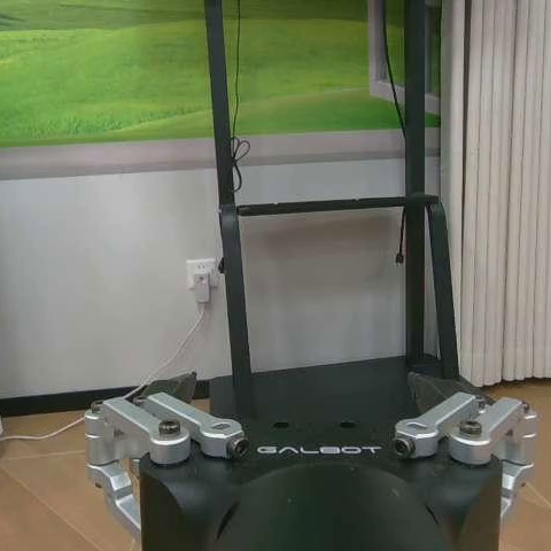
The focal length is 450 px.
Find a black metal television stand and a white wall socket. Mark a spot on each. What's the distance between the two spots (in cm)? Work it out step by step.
Black metal television stand: pixel (367, 389), depth ≈ 120.3 cm
White wall socket: pixel (199, 266), depth ≈ 131.0 cm
Difference in the image plane ≈ 57.7 cm
Depth difference = 131.0 − 120.3 = 10.7 cm
Straight-line distance = √(difference in the image plane² + depth difference²) = √(57.7² + 10.7²) = 58.7 cm
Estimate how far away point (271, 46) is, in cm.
122.3
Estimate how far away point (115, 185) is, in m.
1.246
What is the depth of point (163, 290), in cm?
132.0
